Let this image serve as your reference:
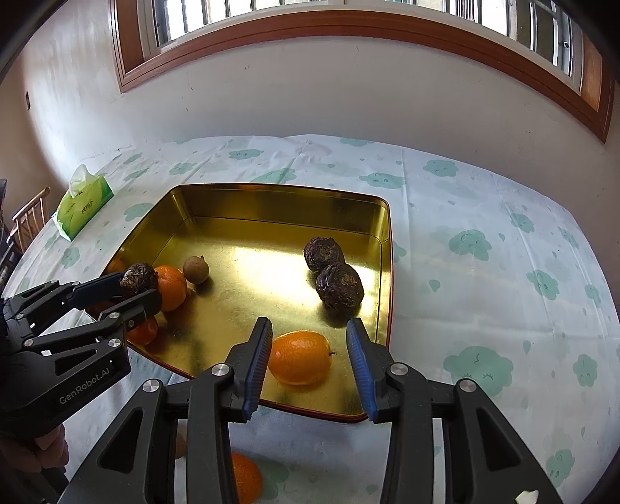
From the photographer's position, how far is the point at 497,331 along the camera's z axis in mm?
159

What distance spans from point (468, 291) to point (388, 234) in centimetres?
10.5

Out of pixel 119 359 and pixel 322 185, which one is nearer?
pixel 119 359

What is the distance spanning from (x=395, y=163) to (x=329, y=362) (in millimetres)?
330

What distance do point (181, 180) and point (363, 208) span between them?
12.31 inches

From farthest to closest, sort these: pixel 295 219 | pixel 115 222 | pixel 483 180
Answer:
pixel 483 180, pixel 115 222, pixel 295 219

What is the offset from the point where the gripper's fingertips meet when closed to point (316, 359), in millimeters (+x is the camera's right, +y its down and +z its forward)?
(3, 21, 4)

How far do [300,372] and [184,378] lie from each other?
3.78 inches

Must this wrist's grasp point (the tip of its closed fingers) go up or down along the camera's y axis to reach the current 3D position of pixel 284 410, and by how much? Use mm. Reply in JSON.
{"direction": "down", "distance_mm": 35}

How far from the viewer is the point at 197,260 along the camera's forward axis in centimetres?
19.8

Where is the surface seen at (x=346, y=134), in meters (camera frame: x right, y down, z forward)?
(0.089, -0.304, 0.503)

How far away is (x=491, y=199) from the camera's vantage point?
285 mm

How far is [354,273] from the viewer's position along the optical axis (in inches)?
7.18

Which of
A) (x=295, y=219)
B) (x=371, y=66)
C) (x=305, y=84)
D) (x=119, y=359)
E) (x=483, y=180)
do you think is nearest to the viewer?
(x=119, y=359)

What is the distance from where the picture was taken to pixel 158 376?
0.491ft

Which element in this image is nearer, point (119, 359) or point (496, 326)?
point (119, 359)

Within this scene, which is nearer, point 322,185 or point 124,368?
point 124,368

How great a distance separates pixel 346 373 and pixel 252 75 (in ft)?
2.081

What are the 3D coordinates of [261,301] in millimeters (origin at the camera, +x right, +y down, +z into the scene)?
(-39, 32, 195)

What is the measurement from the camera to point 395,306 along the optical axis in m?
0.186

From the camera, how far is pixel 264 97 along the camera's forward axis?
0.483 meters

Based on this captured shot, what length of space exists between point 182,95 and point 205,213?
1.872 ft

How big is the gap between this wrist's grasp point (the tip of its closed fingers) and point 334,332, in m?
0.052

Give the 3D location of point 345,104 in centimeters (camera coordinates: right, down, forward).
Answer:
(8.4, -35.8, 45.0)

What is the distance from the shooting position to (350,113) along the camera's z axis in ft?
1.516

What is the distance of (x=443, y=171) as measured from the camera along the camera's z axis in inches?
12.89

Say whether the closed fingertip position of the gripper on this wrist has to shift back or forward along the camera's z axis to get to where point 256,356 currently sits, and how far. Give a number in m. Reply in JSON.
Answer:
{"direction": "back", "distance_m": 0.043}
